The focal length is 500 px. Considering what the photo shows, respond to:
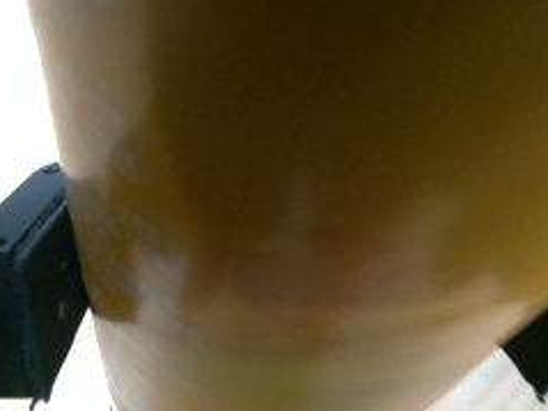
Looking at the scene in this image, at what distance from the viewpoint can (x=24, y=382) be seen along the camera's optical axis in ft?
0.254

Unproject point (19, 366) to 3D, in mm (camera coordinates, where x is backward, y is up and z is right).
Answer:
(-77, -25, -40)

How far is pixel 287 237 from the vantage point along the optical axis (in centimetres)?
5.2

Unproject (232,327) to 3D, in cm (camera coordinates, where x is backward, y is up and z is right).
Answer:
(-6.4, -1.6, -0.5)

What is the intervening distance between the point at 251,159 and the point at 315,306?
0.070ft

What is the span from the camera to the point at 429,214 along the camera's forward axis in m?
0.050

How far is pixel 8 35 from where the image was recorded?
0.275 metres

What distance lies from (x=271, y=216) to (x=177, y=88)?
16 millimetres

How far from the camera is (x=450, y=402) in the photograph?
0.182 meters

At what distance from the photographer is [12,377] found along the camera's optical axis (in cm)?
7.7

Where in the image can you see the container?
(354, 92)

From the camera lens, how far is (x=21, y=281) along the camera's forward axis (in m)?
0.070

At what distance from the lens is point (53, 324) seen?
0.265 feet

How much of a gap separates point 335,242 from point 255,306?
0.014 meters
